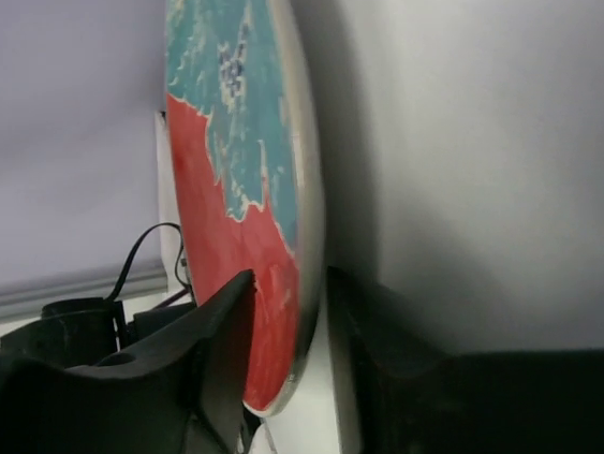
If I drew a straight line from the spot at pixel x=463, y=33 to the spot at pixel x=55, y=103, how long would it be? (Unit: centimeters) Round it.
49 cm

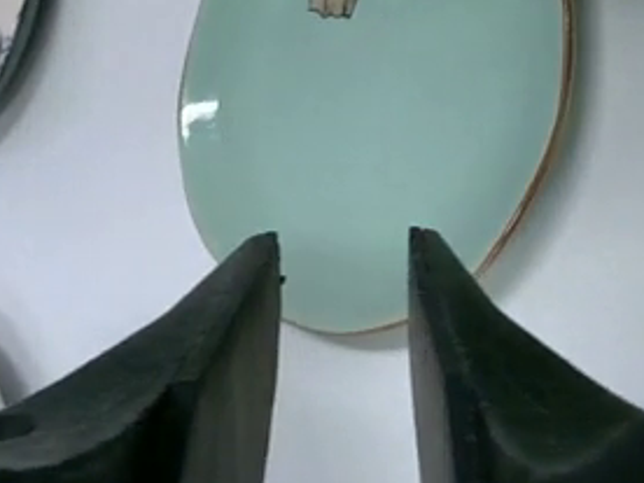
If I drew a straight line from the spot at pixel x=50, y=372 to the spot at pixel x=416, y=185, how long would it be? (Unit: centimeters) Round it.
26 cm

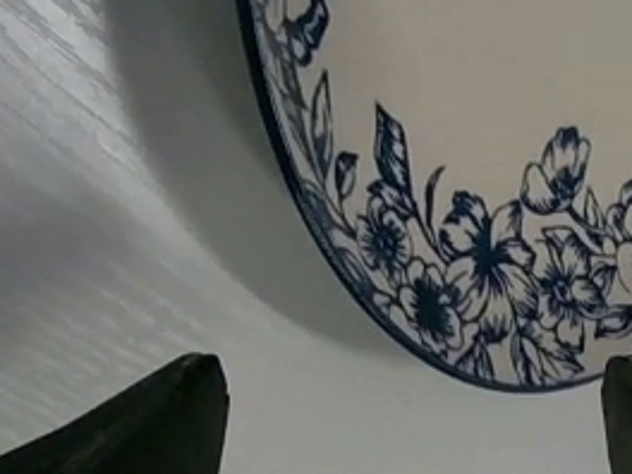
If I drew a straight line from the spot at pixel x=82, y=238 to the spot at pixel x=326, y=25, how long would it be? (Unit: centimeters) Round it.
6 cm

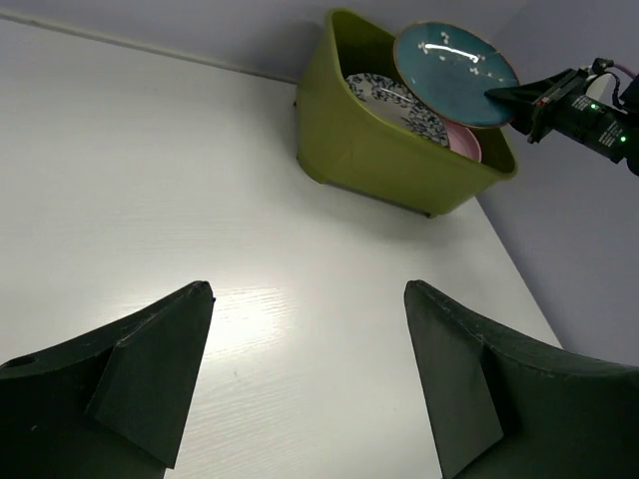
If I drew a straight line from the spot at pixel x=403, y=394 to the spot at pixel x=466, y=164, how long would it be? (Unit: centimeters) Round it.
35 cm

